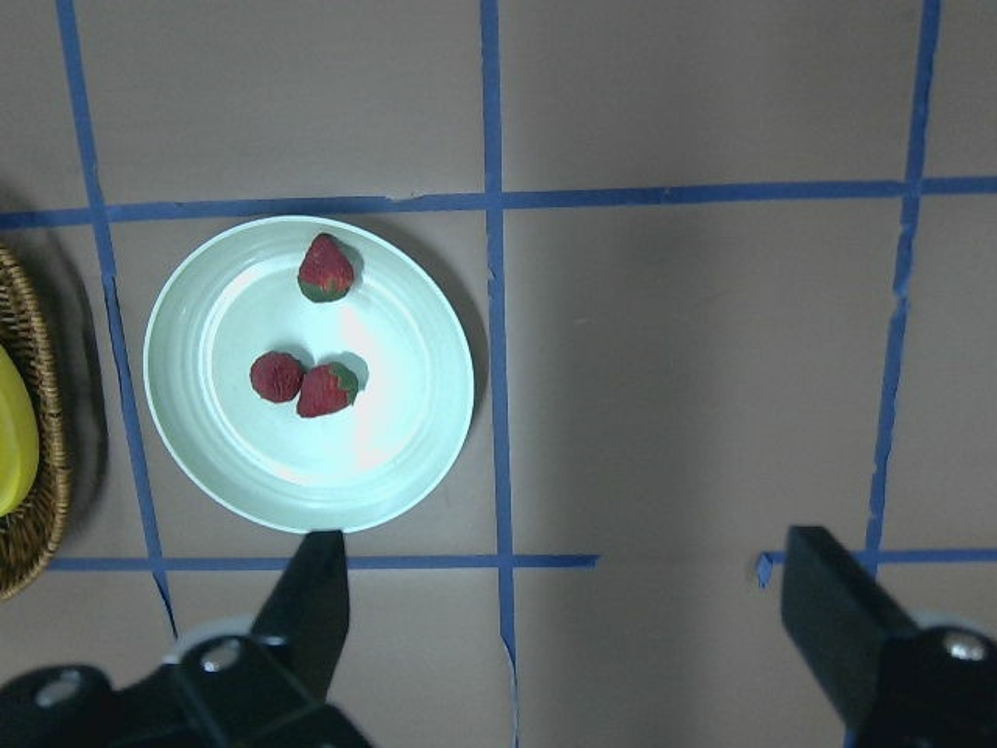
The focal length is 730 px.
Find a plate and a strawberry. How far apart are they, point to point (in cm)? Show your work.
Plate: at (351, 468), depth: about 46.1 cm
Strawberry: at (323, 273), depth: about 40.5 cm
Difference in the image plane: about 11.6 cm
Depth difference = 46.1 - 40.5 = 5.6 cm
Total distance = sqrt(difference in the image plane^2 + depth difference^2) = sqrt(11.6^2 + 5.6^2) = 12.9 cm
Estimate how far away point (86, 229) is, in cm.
43.7
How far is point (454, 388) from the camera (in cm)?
43.7
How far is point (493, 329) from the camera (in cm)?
44.3
